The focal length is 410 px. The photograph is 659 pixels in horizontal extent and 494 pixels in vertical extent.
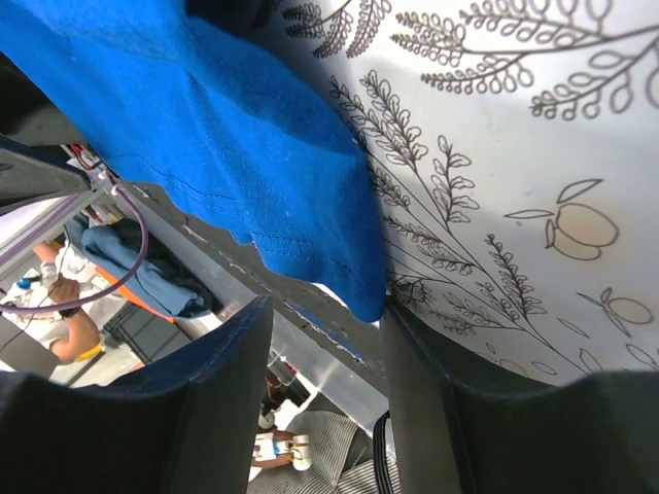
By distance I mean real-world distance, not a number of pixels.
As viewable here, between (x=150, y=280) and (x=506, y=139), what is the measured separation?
0.82 meters

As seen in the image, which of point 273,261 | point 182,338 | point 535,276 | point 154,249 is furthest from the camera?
point 182,338

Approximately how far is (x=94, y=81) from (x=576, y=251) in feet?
0.65

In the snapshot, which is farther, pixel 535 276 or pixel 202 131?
pixel 202 131

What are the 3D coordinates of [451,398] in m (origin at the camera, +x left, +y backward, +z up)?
(-0.019, -0.064, -0.023)

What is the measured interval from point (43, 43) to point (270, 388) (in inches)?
37.04

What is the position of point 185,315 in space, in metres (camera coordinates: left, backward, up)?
(0.300, -0.840, -0.133)

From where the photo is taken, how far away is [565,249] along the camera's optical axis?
72mm

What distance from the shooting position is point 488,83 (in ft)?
0.19

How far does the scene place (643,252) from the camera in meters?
0.06

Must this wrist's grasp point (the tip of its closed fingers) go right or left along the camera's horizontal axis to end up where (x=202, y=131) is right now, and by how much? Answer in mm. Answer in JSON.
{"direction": "left", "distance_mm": 40}

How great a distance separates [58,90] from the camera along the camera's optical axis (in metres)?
0.20

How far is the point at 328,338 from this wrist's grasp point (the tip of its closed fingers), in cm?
13.6

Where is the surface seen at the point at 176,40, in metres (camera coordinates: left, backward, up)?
(0.023, -0.060, 0.032)

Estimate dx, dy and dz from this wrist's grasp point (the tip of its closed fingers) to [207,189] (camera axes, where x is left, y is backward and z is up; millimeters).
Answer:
(48, -13, 44)

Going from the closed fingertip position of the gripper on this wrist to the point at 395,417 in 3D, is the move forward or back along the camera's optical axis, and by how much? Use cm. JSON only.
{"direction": "back", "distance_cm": 3.3}

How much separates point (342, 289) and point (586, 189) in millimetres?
88

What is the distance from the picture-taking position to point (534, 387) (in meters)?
0.07

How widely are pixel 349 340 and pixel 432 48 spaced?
20.6cm

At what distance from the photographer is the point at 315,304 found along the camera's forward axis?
0.25 meters

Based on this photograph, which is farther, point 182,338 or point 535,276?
point 182,338

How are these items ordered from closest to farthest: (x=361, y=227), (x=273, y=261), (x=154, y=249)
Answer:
(x=361, y=227) → (x=273, y=261) → (x=154, y=249)

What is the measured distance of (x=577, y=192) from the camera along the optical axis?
0.204ft

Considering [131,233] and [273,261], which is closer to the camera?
[273,261]

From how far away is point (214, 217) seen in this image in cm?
17.4

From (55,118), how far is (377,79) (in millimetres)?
242

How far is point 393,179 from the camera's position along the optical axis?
9.3 centimetres
